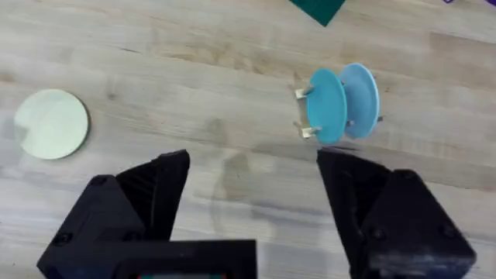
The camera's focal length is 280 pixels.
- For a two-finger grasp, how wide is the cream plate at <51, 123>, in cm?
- 11.0cm
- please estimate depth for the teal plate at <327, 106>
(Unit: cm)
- 42.7cm
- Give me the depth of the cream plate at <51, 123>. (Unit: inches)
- 18.4in
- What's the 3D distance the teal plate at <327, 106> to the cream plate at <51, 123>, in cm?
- 44.7cm
